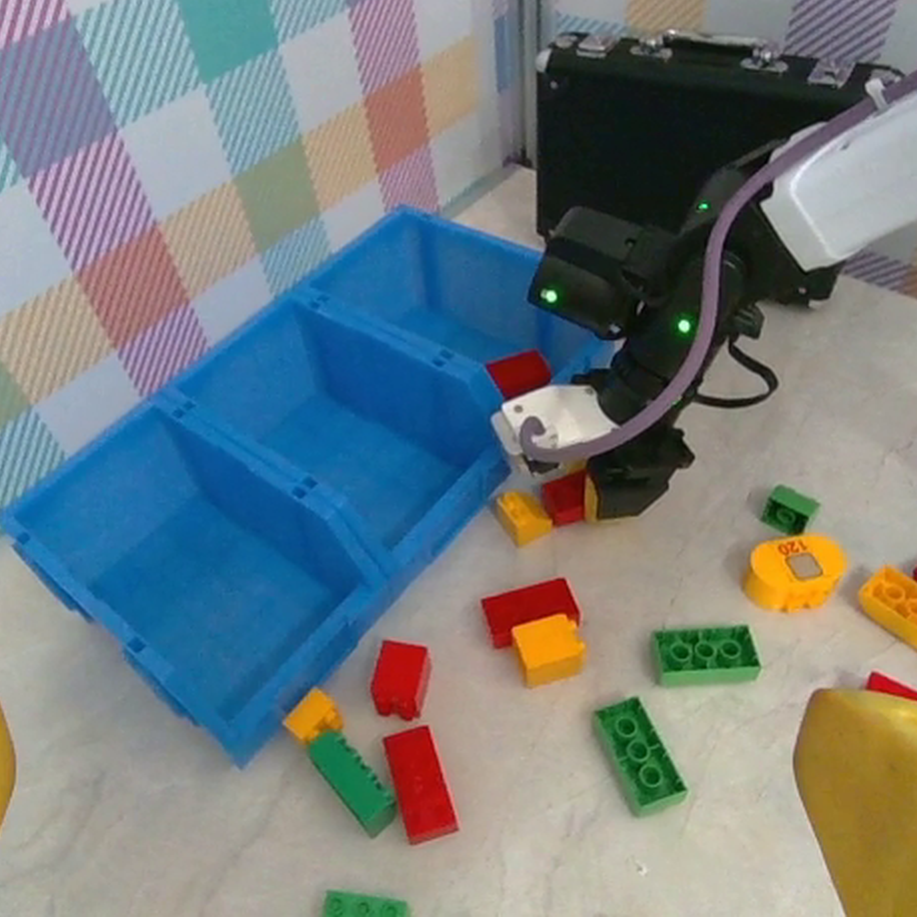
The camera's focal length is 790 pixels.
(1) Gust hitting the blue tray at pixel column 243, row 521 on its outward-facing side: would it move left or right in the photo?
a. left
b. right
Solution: b.
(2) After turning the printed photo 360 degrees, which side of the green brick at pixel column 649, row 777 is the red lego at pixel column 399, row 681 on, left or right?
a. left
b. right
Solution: a.
